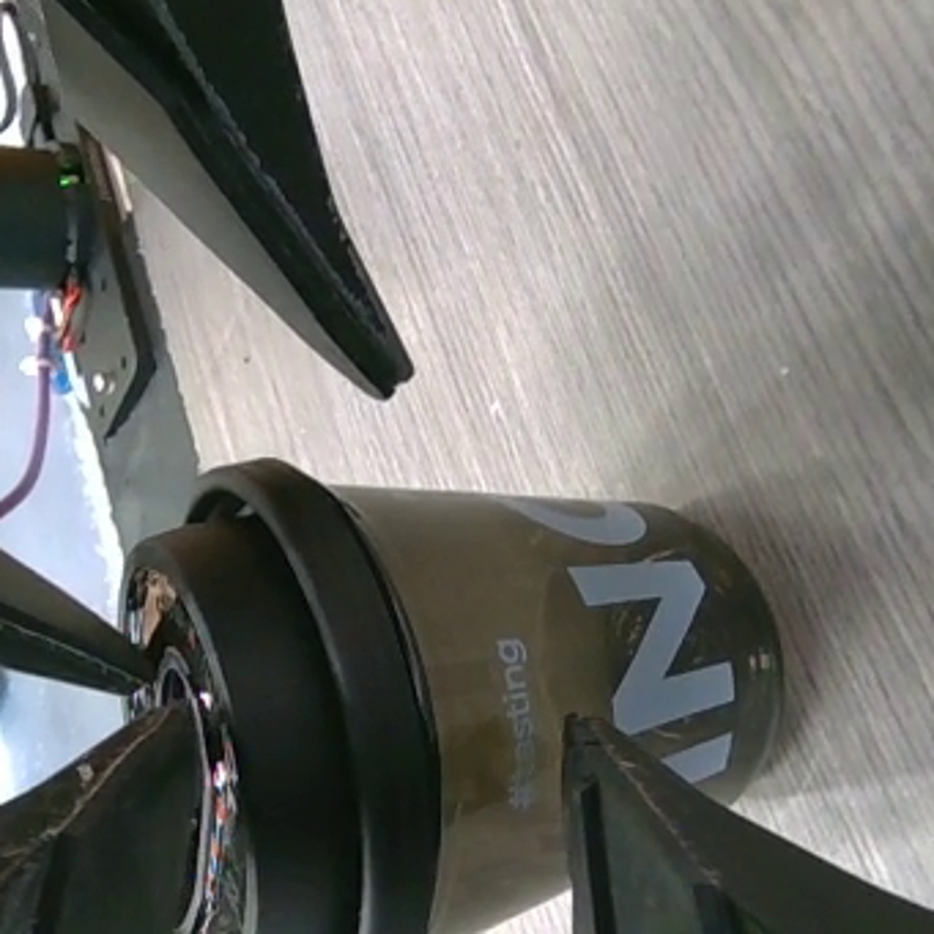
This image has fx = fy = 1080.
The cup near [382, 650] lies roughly 15 mm from the fingertips.
